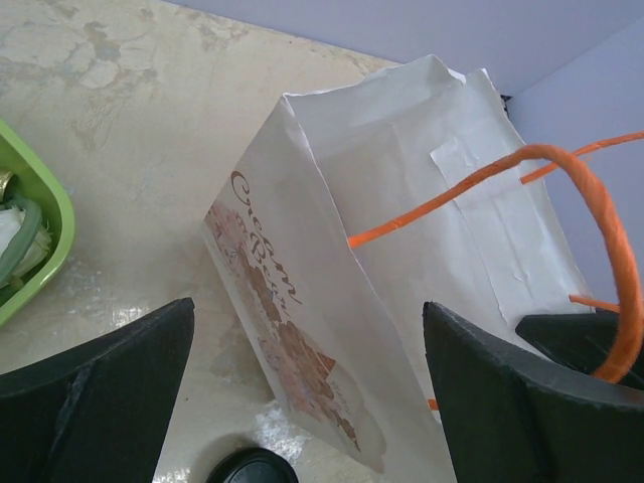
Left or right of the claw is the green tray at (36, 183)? left
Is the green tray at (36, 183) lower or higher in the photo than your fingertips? higher
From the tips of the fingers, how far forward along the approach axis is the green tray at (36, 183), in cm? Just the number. 16.0
